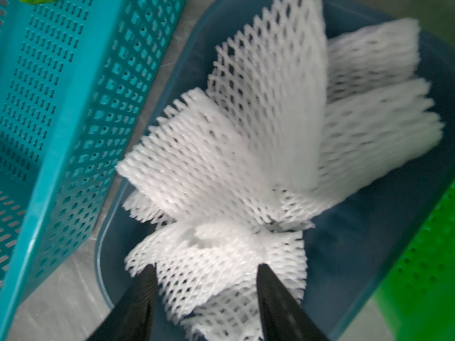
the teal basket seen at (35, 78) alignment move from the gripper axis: left by 21 cm, up by 7 cm
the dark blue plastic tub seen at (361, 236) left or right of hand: right
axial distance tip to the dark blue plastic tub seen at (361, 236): 3 cm
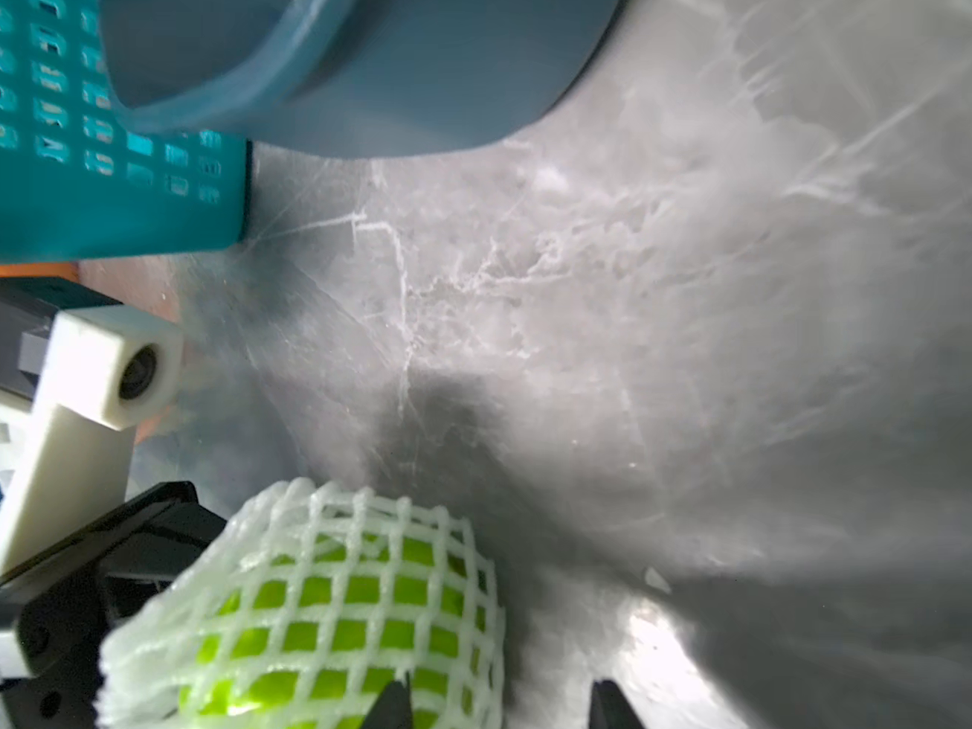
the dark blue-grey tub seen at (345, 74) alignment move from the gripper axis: left by 3 cm, up by 10 cm
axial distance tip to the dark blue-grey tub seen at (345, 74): 4 cm
